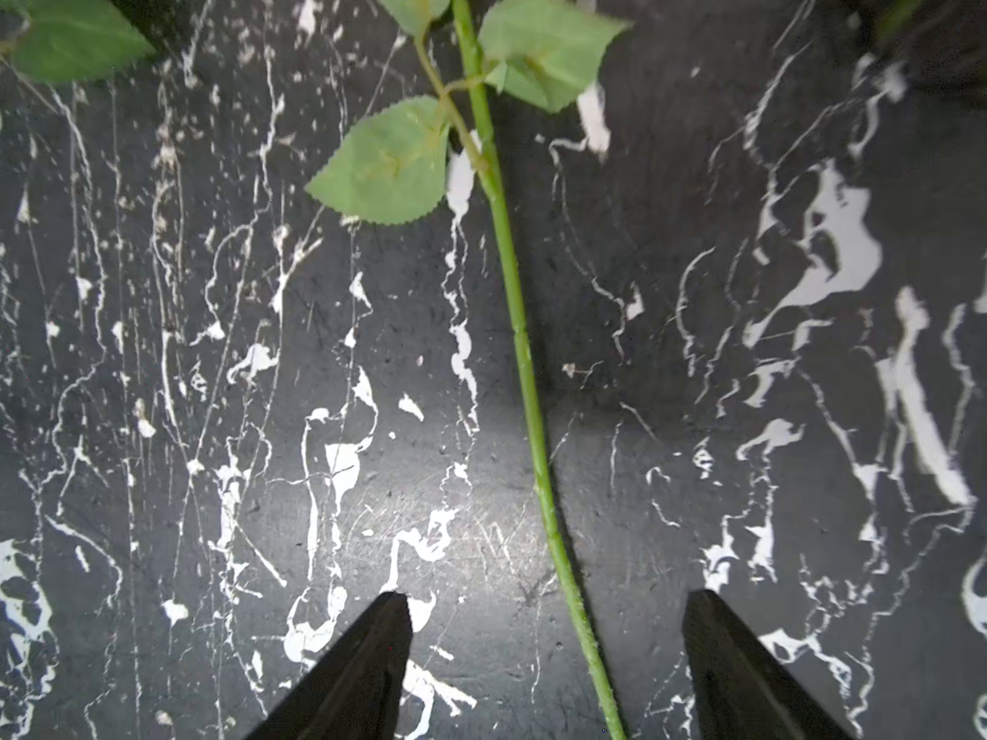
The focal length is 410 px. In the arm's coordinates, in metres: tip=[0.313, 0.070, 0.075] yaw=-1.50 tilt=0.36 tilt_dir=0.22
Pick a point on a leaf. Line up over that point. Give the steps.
Leaf: at (382, 180)
Going straight down, the gripper lands at: (571, 503)
Offset right in the picture ≈ -0.065 m
Offset up in the picture ≈ 0.106 m
Picture right, in the arm's axes = (cos(yaw), sin(yaw)) = (cos(-1.50), sin(-1.50)) = (0.071, -0.997)
Picture up, in the arm's axes = (-sin(yaw), cos(yaw)) = (0.997, 0.071)
Move = offset right × picture right + offset up × picture up = -0.065 × (0.071, -0.997) + 0.106 × (0.997, 0.071) = (0.101, 0.072) m
New position = tip + move = (0.313, 0.070) + (0.101, 0.072) = (0.414, 0.142) m
Distance to move = √(0.101² + 0.072²) = 0.124 m
Lined up before moving (within 0.02 m)? 0.124 ≥ 0.02, so no
